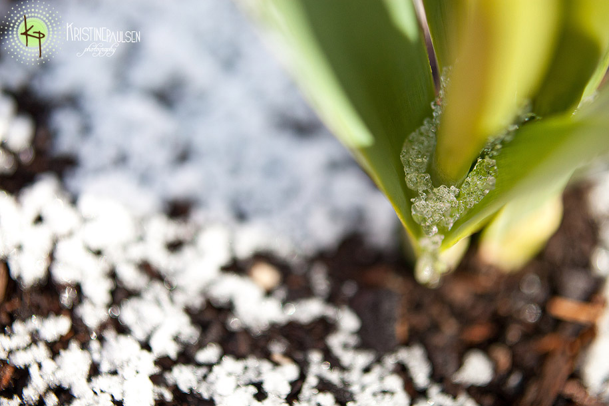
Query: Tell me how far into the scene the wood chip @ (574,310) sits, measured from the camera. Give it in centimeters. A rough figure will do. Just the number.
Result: 14
